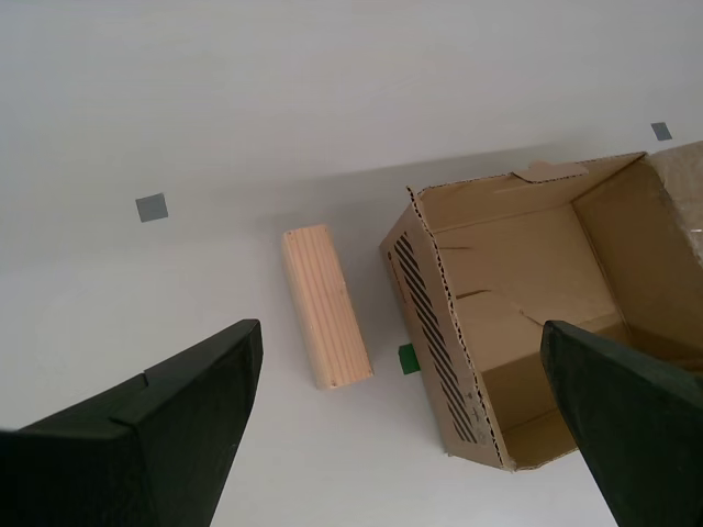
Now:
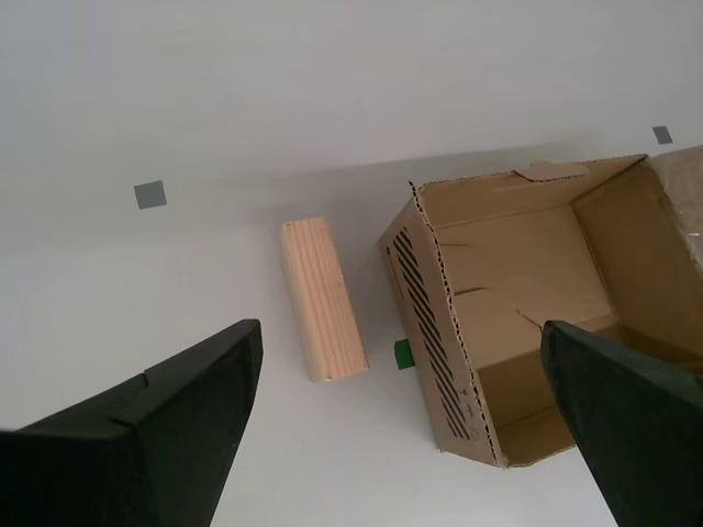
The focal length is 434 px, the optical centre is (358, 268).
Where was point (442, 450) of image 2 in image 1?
[449, 455]
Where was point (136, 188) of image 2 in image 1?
[138, 201]
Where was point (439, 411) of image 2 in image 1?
[445, 415]
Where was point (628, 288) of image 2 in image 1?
[632, 286]
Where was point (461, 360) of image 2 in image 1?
[465, 364]
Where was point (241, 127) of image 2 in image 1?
[240, 138]
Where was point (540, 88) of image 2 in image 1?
[537, 89]
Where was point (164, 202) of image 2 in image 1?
[165, 214]
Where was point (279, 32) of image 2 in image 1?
[275, 42]
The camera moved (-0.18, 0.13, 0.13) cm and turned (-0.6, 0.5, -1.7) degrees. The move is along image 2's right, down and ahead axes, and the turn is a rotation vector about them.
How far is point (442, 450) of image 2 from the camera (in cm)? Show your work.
Match in image 1: (449, 455)
Lens distortion: small
Without the rotation = (449, 455) rotated by (0.6, -0.5, 1.7) degrees = (439, 452)
Shift in x = 439 - 442 = -3 px, too small to triangulate
Depth: about 36.2 cm
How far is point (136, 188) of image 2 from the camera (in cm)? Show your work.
Match in image 1: (138, 201)
Lens distortion: small
Without the rotation = (138, 201) rotated by (0.6, -0.5, 1.7) degrees = (135, 189)
Shift in x = 135 - 136 = -1 px, too small to triangulate
Depth: about 37.5 cm
